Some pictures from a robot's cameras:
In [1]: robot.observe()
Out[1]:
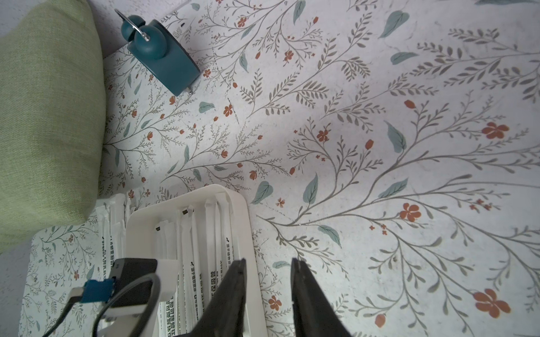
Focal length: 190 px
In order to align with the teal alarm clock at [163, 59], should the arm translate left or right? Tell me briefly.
It's left for the teal alarm clock at [163, 59].
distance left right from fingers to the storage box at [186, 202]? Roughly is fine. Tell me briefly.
It's 114 mm left.
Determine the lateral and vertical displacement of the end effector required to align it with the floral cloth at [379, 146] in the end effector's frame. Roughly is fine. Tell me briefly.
That's 112 mm right and 18 mm up.
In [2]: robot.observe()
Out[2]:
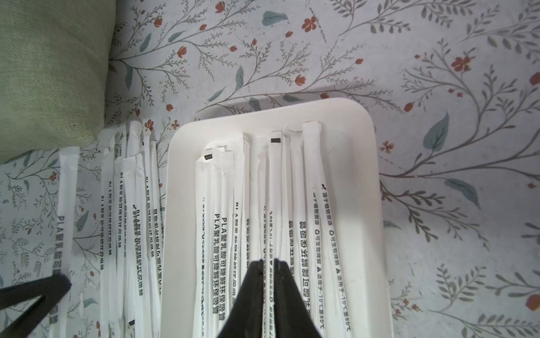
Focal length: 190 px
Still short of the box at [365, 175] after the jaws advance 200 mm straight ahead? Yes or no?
no
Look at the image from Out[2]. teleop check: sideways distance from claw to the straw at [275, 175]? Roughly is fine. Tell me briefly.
6 mm right, approximately.
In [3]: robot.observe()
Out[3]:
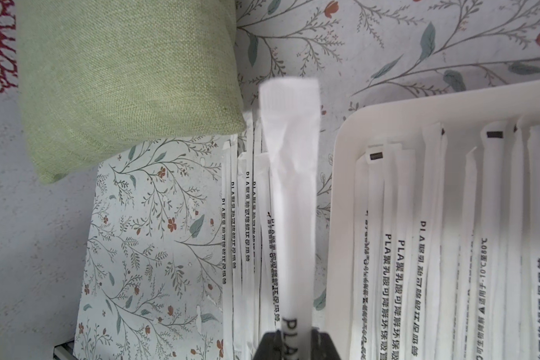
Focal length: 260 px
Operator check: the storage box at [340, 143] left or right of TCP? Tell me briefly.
Right, judging by the image.
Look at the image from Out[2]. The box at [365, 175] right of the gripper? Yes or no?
yes
